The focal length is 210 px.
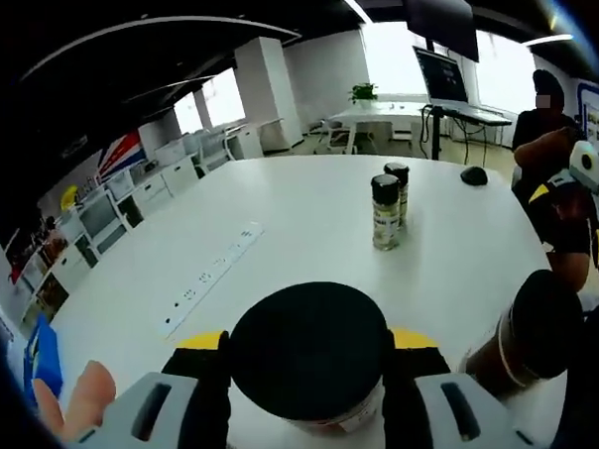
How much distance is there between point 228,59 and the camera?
12.261ft

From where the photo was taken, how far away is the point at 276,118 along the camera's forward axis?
3611mm

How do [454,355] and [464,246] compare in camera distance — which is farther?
[464,246]

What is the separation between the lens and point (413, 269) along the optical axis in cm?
25.9

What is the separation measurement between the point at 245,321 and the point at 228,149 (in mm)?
2818

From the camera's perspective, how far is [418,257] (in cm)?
27.3

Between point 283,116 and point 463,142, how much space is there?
3.627m

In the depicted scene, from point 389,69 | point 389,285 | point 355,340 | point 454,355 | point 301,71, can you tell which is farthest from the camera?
point 301,71

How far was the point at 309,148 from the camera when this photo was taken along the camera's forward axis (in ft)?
11.926

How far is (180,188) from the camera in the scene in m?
2.036

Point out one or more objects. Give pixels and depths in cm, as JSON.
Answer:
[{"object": "black lid", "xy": [307, 352], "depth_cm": 8.7}]

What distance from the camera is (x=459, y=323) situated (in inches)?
6.73

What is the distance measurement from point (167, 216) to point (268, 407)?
2.412 ft

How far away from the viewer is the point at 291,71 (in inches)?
160.26

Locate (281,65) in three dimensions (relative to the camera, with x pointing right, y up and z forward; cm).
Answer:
(-39.8, 321.7, 335.4)

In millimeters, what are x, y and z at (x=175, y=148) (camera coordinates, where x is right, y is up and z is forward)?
(-1412, 872, 1965)

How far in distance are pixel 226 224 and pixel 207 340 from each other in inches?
16.38

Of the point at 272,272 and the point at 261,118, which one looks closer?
the point at 272,272
